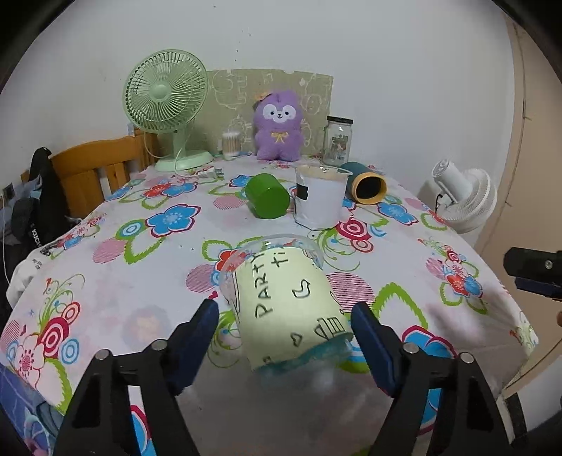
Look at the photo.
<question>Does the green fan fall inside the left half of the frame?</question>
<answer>yes</answer>
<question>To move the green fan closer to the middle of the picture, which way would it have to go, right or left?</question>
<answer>right</answer>
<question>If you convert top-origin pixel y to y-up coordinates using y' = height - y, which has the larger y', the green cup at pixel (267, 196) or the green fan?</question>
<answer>the green fan</answer>
